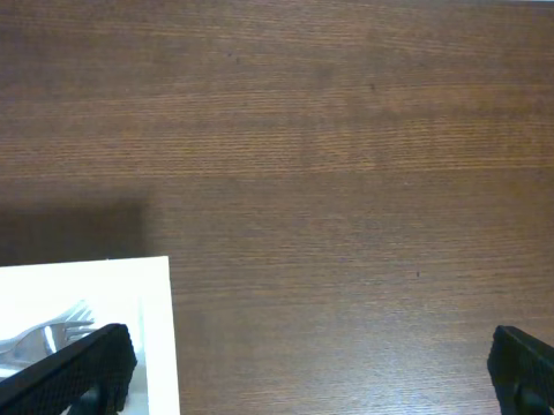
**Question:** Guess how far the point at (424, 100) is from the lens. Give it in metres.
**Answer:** 0.305 metres.

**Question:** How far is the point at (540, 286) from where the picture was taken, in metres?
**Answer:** 0.297 metres.

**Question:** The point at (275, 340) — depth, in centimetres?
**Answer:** 29.2 centimetres.

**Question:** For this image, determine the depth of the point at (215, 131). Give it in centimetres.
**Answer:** 30.1 centimetres.

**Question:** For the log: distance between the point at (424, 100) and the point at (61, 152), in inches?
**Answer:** 11.5 inches.

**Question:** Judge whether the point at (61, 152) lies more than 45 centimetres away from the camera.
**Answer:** No.

